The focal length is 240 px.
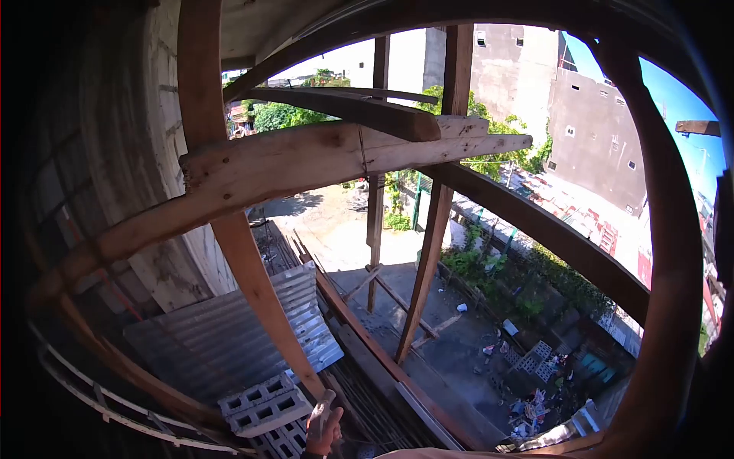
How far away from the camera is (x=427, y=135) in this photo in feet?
1.001

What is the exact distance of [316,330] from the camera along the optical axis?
1.387 metres

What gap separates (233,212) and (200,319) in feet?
2.955

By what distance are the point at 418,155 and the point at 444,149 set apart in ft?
0.298

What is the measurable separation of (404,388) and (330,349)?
1.779 ft

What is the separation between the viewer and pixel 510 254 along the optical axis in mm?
4896

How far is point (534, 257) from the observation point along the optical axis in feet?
14.113

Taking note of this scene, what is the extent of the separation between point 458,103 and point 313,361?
154.4cm

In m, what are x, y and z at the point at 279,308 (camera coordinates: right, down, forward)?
(-0.242, 0.201, 0.544)

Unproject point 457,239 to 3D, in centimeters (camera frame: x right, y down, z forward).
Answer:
(240.3, 27.1, 650.0)

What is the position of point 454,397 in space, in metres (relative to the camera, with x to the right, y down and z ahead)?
(0.547, 1.144, 1.239)

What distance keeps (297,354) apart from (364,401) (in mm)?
797

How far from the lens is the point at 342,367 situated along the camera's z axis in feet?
4.406

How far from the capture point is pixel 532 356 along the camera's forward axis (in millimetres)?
3233

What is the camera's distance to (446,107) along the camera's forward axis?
20.98 inches

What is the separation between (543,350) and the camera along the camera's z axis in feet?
10.088

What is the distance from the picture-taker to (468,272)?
5638mm

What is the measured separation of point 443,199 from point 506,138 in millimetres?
351
